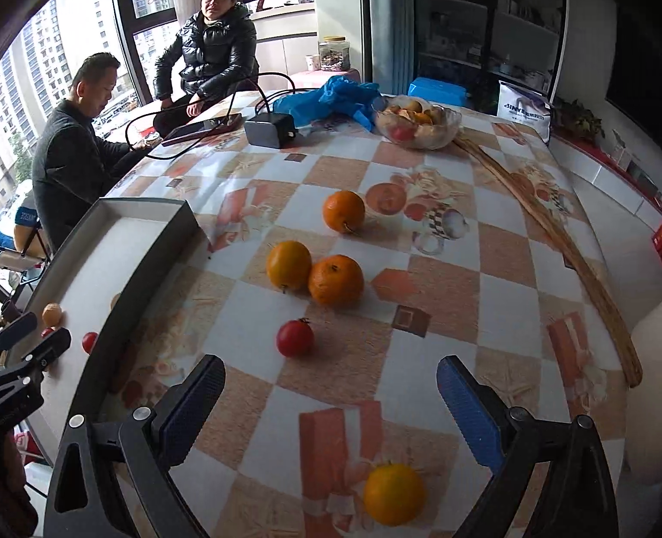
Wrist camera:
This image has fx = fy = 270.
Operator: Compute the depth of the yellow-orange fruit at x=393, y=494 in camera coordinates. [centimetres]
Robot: 9.4 centimetres
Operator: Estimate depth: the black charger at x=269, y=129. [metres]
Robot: 0.317 metres
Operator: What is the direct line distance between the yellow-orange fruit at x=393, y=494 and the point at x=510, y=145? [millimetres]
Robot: 486 millimetres
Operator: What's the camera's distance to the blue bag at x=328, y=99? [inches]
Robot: 13.4 inches
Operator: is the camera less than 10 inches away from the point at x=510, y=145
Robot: no
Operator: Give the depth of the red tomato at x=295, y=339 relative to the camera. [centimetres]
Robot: 15.8 centimetres
